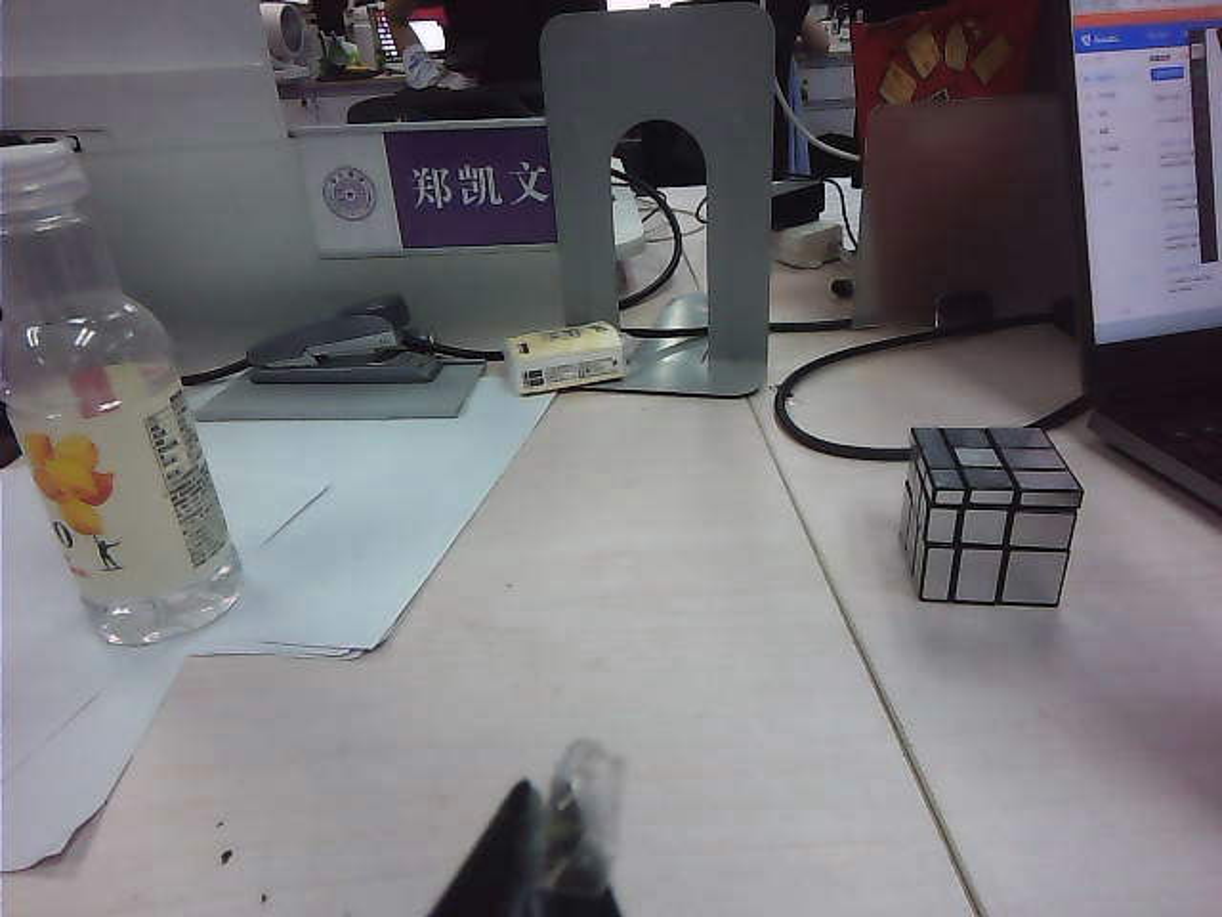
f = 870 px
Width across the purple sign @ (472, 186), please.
about 7.8 cm

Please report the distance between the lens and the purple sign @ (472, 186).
about 60.9 cm

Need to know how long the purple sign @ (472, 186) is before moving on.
about 11.1 cm

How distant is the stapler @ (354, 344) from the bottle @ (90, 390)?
about 29.4 cm

